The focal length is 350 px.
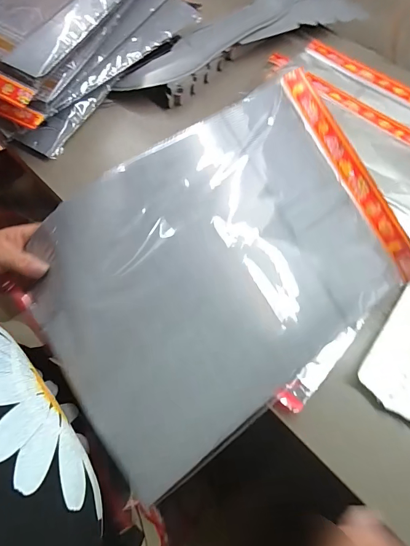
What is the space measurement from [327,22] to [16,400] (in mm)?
782

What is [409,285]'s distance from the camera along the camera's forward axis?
477 millimetres

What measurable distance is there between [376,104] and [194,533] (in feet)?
3.02

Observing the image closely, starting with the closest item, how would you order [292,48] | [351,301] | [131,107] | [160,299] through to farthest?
[160,299], [351,301], [131,107], [292,48]

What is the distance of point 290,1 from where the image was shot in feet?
2.17

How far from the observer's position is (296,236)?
0.42m

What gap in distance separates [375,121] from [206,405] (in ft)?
1.72

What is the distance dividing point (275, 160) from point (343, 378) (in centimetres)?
25.3

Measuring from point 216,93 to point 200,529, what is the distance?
89.4cm

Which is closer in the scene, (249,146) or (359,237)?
(249,146)

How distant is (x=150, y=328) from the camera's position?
32.8 cm

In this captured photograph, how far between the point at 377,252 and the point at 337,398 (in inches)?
7.34

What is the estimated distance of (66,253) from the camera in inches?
12.93

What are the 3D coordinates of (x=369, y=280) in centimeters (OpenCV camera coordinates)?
(18.9, 0.9, 46.0)

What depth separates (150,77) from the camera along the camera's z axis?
21.42 inches

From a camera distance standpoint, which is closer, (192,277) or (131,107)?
(192,277)

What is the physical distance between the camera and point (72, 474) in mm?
224

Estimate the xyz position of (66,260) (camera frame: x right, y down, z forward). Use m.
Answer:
(-0.139, -0.012, 0.327)

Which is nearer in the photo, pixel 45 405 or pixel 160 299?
pixel 45 405

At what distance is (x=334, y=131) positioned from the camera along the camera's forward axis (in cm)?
47.1

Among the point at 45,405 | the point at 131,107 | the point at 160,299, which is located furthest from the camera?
the point at 131,107

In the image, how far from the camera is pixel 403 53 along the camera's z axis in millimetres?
793

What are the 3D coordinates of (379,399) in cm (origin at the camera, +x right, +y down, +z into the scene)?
(17.7, 13.3, 40.7)
